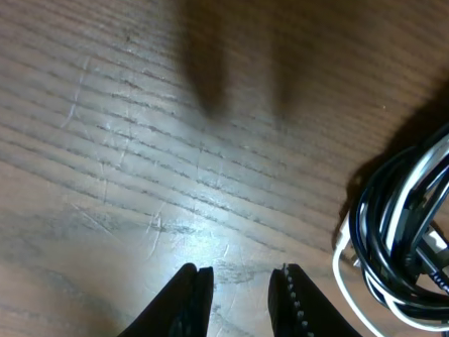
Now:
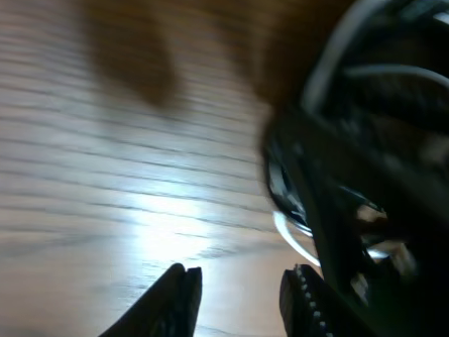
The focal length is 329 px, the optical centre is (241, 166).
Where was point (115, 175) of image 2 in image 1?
[224, 175]
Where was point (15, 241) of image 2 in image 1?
[119, 217]
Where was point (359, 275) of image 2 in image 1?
on the gripper
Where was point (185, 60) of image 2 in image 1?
[319, 82]
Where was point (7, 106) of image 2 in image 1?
[152, 94]
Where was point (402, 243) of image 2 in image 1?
on the gripper
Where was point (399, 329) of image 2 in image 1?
on the gripper
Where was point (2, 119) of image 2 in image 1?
[144, 105]
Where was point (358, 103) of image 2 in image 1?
moved
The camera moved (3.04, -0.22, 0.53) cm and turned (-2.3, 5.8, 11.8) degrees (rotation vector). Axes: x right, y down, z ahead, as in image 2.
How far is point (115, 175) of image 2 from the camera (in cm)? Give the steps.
Match in image 1: (224, 175)
Lens distortion: small
Without the rotation = (224, 175) rotated by (2.3, -5.8, -11.8) degrees = (191, 169)
Disparity in x = 191 - 115 = 76 px
Pixels from centre = 191 - 241 = -50 px
Depth = (focal length · move right - pixels from centre · move ahead) / disparity = (329 · 3.04 - (-50) · 0.53) / 76 = (1000.16 - (-26.5)) / 76 = 1026.66 / 76 = 13.5 cm
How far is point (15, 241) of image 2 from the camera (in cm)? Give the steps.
Match in image 1: (119, 217)
Lens distortion: small
Without the rotation = (119, 217) rotated by (2.3, -5.8, -11.8) degrees = (93, 234)
Disparity in x = 93 - 15 = 78 px
Pixels from centre = 93 - 241 = -148 px
Depth = (focal length · move right - pixels from centre · move ahead) / disparity = (329 · 3.04 - (-148) · 0.53) / 78 = (1000.16 - (-78.44)) / 78 = 1078.6 / 78 = 13.8 cm
